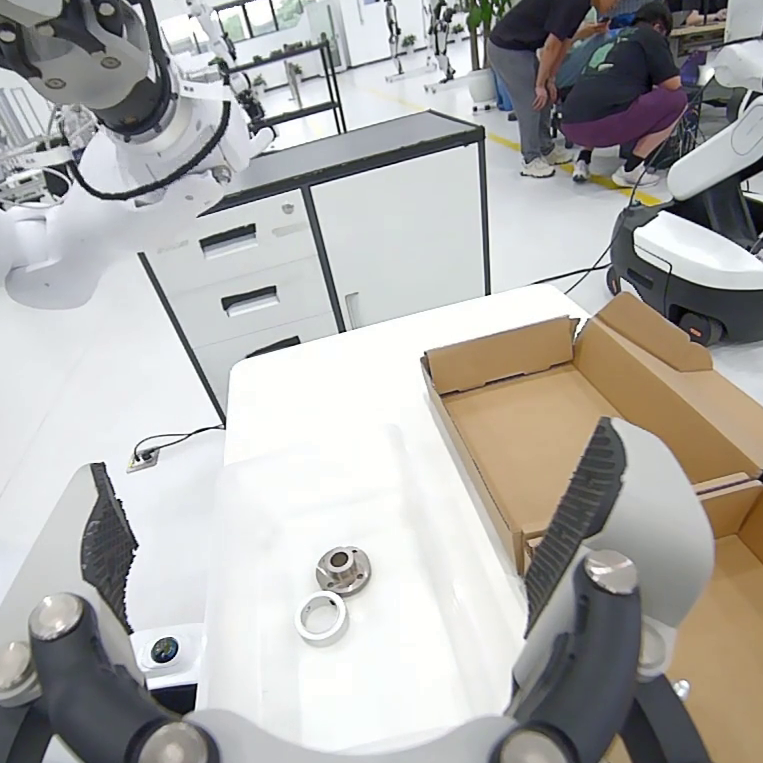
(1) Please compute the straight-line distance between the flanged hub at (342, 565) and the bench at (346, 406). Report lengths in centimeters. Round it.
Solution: ~28 cm
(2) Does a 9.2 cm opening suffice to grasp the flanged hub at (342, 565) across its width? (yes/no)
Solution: Yes.
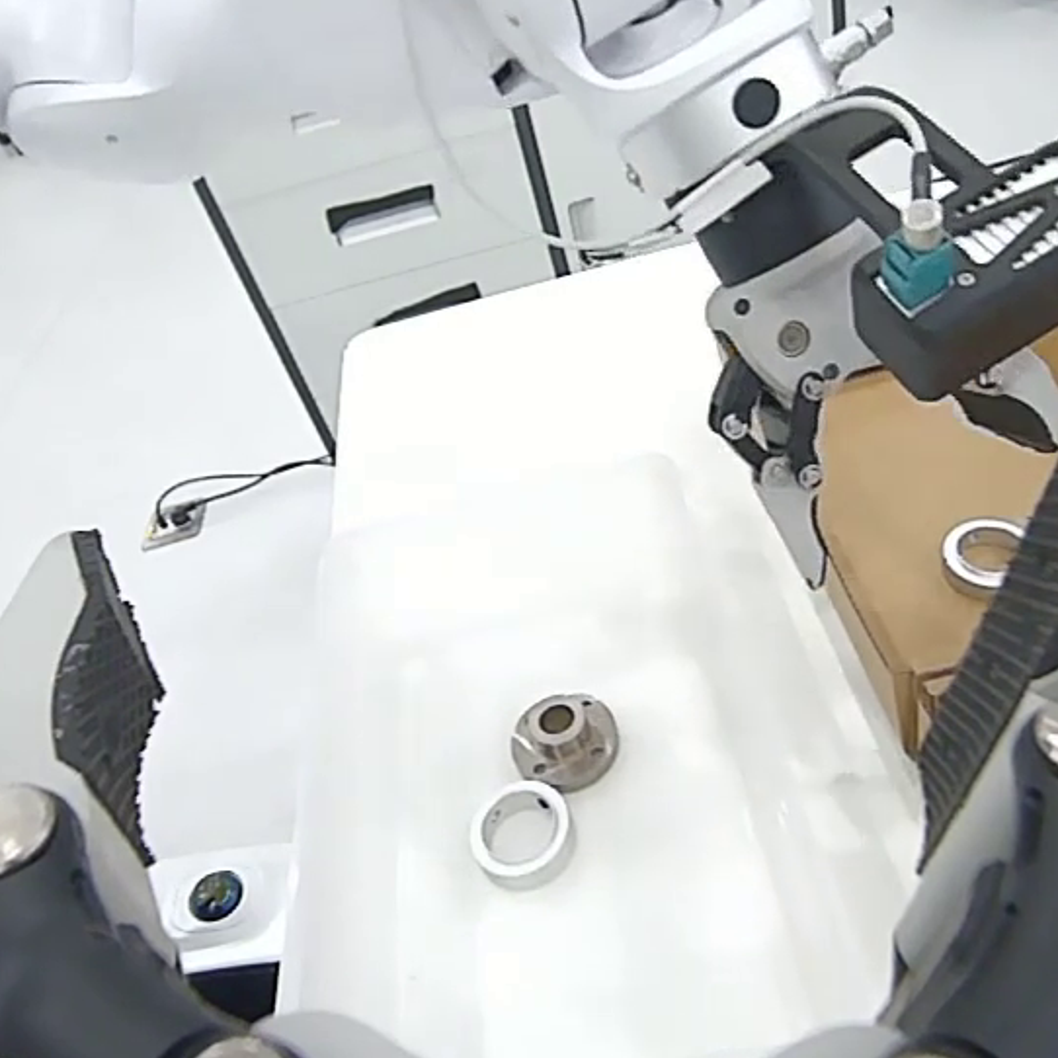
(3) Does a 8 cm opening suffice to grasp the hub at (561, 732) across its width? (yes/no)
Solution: Yes.
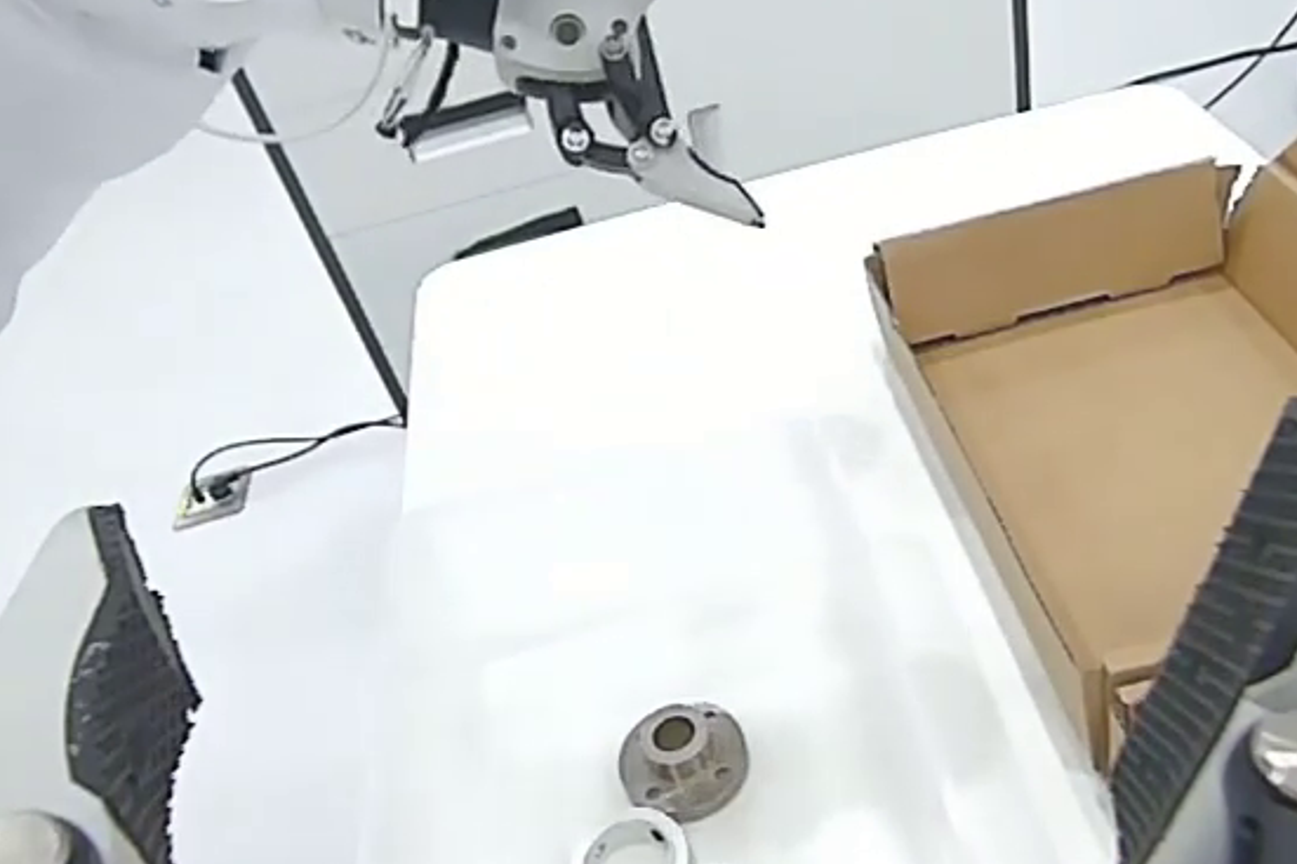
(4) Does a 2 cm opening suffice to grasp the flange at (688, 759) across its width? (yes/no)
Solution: No.
